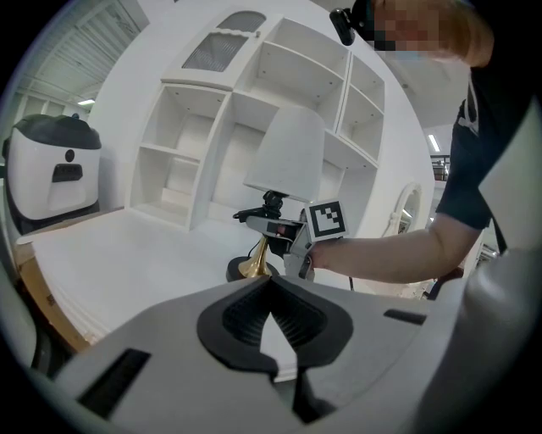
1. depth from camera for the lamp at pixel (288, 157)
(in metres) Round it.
0.20 metres
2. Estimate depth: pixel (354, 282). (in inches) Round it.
16 inches
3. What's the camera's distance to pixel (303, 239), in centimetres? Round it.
21 centimetres
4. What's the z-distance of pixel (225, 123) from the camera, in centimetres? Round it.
40 centimetres
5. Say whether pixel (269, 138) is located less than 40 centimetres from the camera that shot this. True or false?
True
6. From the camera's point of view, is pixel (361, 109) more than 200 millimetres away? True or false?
True
